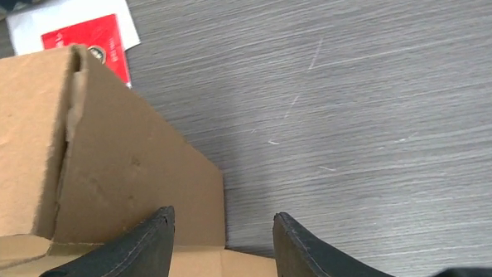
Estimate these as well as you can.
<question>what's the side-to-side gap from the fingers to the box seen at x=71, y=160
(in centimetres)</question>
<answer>Should be 4.5 cm to the left.</answer>
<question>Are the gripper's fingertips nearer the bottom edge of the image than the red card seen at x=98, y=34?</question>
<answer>Yes.</answer>
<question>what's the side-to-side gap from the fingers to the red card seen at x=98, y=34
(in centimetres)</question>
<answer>Should be 11.9 cm to the left.</answer>
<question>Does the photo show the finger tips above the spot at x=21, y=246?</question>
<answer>Yes.</answer>
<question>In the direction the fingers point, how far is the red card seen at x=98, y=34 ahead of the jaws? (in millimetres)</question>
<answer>Close to 211 mm.</answer>
